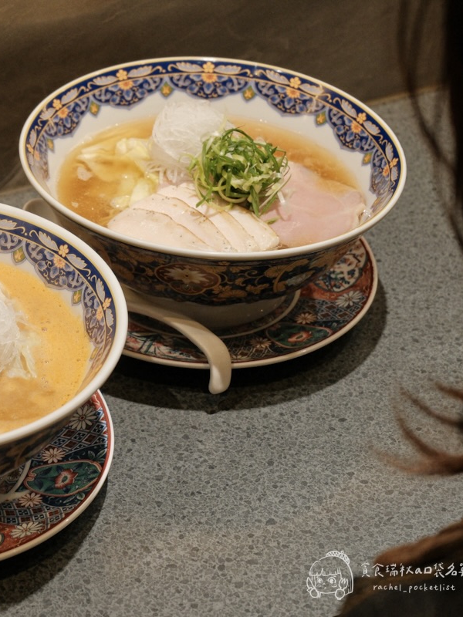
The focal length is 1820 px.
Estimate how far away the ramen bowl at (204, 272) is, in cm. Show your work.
Opposite edges: (20, 167), (407, 167)
Actual size ≈ 21.8 cm
Apparent size = 407 − 20 = 387 px
Depth = focal length × actual size / apparent size = 1820 × 21.8 / 387 = 102.5 cm
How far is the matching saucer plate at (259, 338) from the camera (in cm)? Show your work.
Opposite edges: (126, 356), (378, 274)
Actual size ≈ 15.3 cm
Apparent size = √((378 − 126)² + (356 − 274)²) = 265 px
Depth = focal length × actual size / apparent size = 1820 × 15.3 / 265 = 105.1 cm
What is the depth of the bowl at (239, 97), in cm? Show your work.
Opposite edges: (21, 167), (406, 167)
Actual size ≈ 21.7 cm
Apparent size = 406 − 21 = 385 px
Depth = focal length × actual size / apparent size = 1820 × 21.7 / 385 = 102.6 cm
